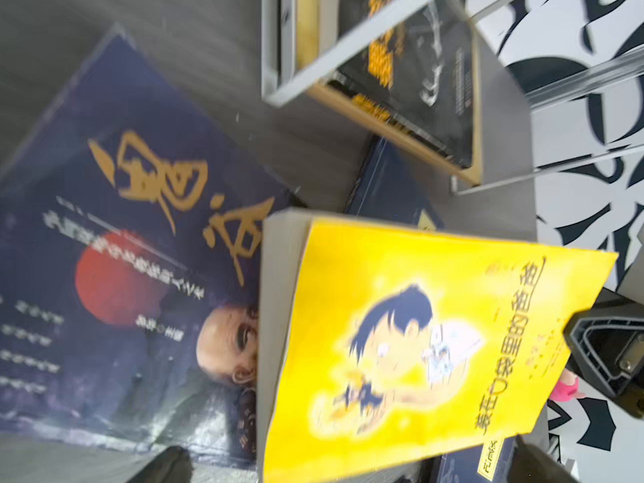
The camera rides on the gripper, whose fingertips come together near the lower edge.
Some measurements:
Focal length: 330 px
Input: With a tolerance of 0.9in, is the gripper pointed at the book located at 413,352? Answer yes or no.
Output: no
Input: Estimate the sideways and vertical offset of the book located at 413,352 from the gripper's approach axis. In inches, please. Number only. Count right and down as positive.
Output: (+1.4, +0.9)
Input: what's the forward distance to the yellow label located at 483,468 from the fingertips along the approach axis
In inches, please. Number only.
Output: 7.6
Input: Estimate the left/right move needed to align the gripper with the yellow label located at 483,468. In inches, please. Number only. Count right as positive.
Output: +6.4
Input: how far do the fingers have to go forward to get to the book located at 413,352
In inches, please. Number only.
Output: 3.0
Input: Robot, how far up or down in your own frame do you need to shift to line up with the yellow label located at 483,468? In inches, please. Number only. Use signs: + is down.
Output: +10.9
